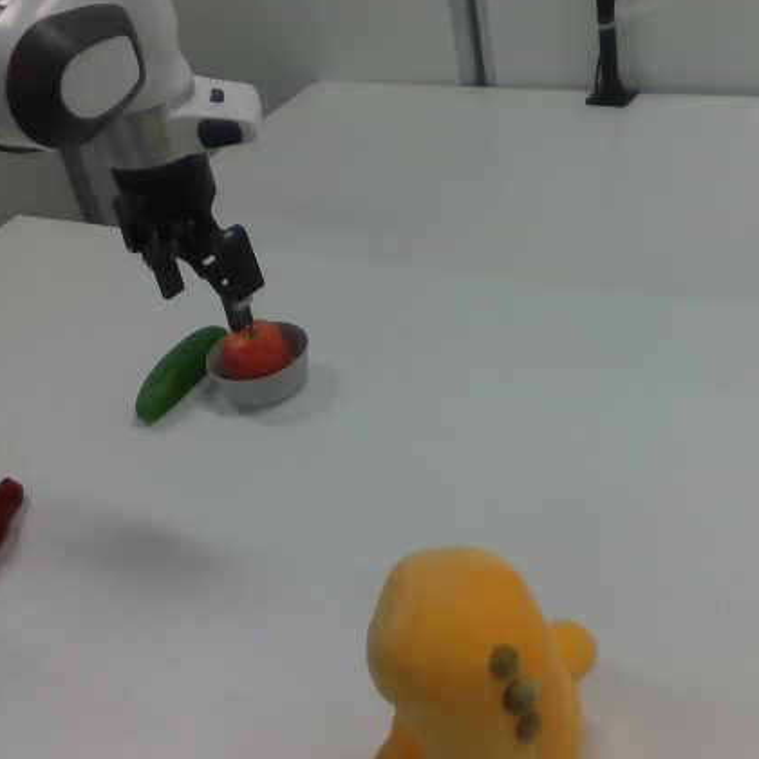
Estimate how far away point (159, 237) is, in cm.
91.9
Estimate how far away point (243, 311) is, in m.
0.933
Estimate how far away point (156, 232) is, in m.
0.915
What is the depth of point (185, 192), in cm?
86.8
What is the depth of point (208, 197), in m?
0.890
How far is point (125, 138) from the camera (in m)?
0.821
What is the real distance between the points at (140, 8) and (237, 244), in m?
0.200
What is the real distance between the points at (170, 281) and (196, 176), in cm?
15.2
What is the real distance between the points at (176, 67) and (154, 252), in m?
0.184
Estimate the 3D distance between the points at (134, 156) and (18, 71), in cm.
14.1
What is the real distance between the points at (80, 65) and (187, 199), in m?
0.172
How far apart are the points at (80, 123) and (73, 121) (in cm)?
0.6
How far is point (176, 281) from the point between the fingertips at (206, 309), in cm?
4.6
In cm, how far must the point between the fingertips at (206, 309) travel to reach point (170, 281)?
4.7
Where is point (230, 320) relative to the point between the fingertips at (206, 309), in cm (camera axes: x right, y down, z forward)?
2.9, 1.0, -4.0
